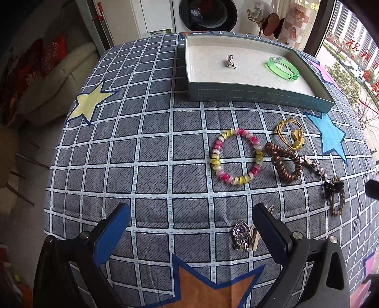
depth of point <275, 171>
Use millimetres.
159 mm or so.
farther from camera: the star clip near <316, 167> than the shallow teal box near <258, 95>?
Nope.
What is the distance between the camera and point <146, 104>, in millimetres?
Close to 204 mm.
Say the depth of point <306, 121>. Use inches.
I'd estimate 7.3 in.
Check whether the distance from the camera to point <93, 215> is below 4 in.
Nope.
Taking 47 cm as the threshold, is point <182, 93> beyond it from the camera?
Nope.
